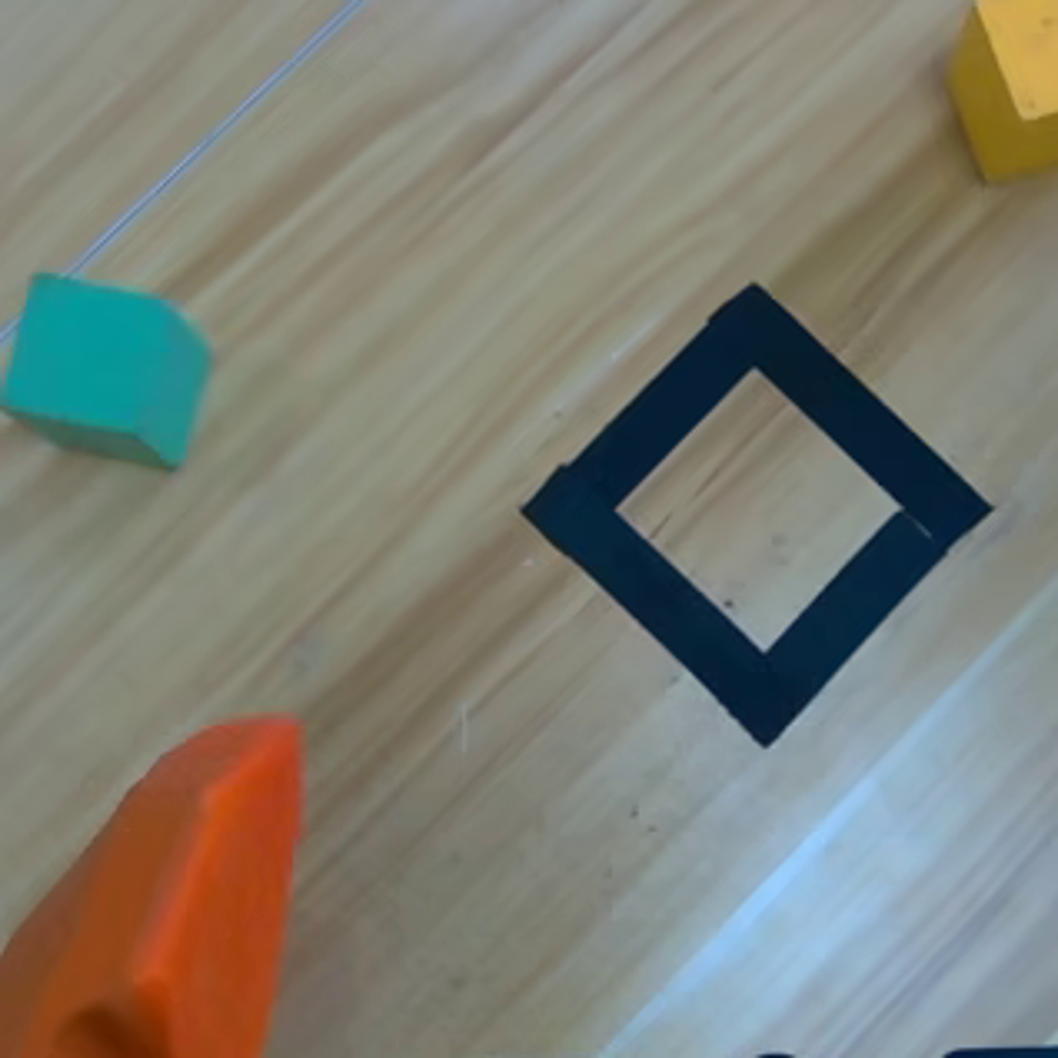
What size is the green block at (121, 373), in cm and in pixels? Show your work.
Actual size ≈ 5.2 cm
Edges: (15, 347), (202, 394)
Size in the image = √((202 - 15)² + (394 - 347)²) = 193 px
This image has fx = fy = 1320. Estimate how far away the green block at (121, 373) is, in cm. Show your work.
Depth = focal length × actual size / size in the image = 1320 × 5.2 / 193 = 35.6 cm
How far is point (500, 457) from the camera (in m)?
0.399
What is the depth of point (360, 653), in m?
0.393
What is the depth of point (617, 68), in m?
0.412
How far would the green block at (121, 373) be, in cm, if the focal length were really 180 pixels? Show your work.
Depth = focal length × actual size / size in the image = 180 × 5.2 / 193 = 4.8 cm
